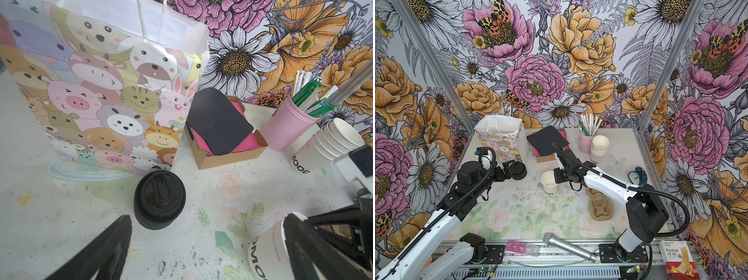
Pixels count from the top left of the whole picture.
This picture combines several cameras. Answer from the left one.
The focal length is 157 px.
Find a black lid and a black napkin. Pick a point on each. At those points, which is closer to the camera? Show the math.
Black lid: pixel (159, 198), depth ≈ 25.9 cm
Black napkin: pixel (217, 124), depth ≈ 43.2 cm
Comparison: 25.9 < 43.2
Closer: black lid
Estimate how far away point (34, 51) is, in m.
0.15
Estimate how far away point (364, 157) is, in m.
0.20
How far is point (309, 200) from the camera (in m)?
0.44
